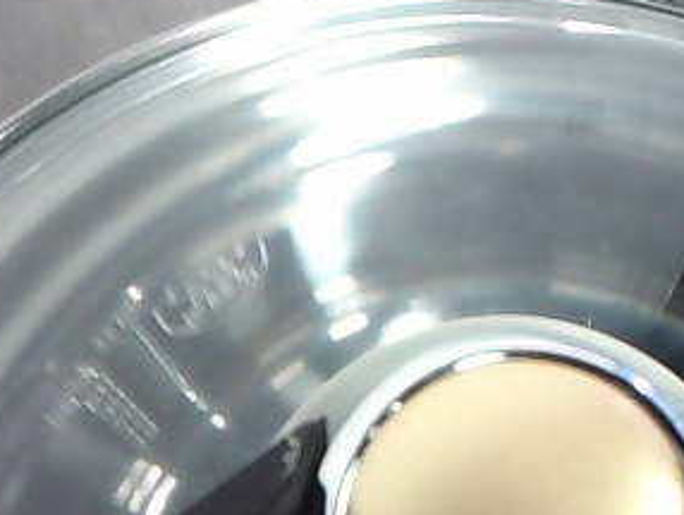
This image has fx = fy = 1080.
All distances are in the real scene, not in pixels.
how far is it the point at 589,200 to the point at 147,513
About 10 cm.
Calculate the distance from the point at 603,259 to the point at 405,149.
About 5 cm.
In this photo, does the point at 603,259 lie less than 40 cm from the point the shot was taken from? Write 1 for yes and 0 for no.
1
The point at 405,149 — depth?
About 20 cm.
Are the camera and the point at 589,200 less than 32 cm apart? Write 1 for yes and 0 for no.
1
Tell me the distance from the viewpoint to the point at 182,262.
About 21 cm.
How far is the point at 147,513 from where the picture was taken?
About 22 cm.
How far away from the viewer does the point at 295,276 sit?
About 22 cm.
